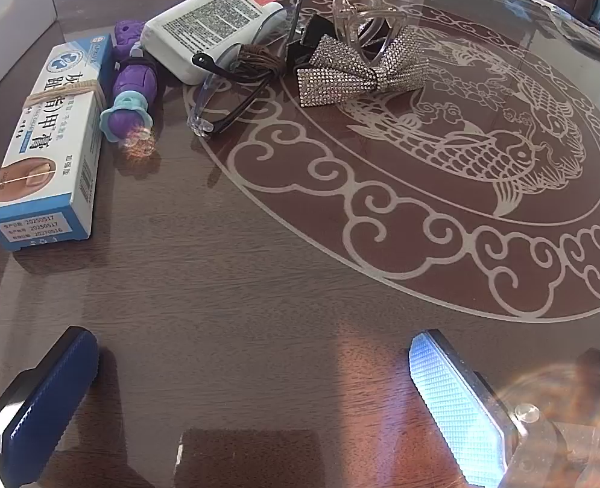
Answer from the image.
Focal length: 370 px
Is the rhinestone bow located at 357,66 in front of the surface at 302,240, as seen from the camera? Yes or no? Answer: no
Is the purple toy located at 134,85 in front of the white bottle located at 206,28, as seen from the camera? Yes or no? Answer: yes
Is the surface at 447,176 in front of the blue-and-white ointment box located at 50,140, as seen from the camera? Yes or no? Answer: no
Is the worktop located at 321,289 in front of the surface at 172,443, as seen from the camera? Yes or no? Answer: no
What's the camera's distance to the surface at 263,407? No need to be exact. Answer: I'd estimate 11 centimeters.
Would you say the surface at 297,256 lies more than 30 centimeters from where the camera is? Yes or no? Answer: no
